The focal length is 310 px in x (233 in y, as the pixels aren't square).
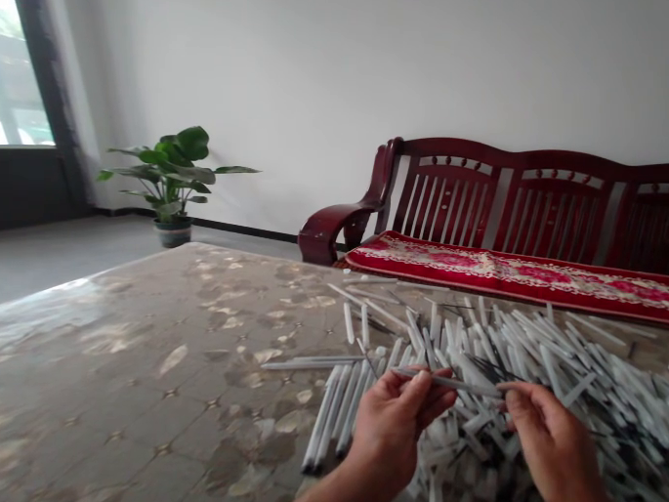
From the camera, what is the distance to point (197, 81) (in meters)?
1.791

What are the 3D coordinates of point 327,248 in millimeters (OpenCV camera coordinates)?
(-15, -15, 1082)

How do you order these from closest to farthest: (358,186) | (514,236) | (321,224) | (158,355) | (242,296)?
(158,355) → (242,296) → (321,224) → (514,236) → (358,186)

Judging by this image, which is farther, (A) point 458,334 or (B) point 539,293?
(B) point 539,293

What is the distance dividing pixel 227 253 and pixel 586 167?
1.442 meters

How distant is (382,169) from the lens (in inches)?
56.49

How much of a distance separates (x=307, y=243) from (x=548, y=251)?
3.468 feet

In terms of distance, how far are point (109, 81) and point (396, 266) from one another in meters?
2.258

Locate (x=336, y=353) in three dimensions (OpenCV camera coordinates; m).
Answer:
(0.011, 0.203, 0.521)

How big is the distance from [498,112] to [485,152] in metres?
0.243

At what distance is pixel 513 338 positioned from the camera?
496 millimetres

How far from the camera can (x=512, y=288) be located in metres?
0.881

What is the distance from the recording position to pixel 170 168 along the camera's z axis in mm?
1668

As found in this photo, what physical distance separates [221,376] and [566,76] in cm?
171.7

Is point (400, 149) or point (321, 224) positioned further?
point (400, 149)

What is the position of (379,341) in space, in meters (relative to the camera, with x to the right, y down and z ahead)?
(0.079, 0.194, 0.538)

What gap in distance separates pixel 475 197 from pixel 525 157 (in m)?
0.334

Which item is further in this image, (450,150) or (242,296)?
(450,150)

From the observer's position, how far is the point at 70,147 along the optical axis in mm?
2431

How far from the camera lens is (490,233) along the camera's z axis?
50.98 inches

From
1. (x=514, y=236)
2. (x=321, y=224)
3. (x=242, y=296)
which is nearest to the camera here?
(x=242, y=296)

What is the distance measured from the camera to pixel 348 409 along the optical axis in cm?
42.2

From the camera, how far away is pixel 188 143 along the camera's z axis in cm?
177.4
